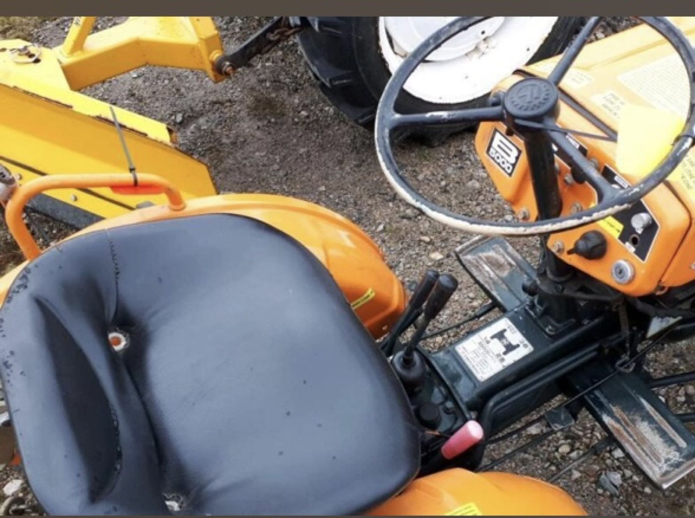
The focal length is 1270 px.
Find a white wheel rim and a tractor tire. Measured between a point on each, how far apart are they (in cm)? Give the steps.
White wheel rim: at (462, 53), depth ≈ 248.9 cm
Tractor tire: at (370, 69), depth ≈ 230.7 cm
Gap in the image plane ≈ 19.3 cm
Depth gap = 248.9 − 230.7 = 18.2 cm
Total distance = √(gap in the image plane² + depth gap²) = √(19.3² + 18.2²) = 26.5 cm
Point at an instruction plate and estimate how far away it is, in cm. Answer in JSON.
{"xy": [493, 349], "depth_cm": 186.1}
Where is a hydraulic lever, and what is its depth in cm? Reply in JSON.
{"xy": [409, 356], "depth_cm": 176.3}
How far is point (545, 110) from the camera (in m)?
1.481
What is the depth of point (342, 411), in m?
1.575
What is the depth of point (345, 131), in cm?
268.3
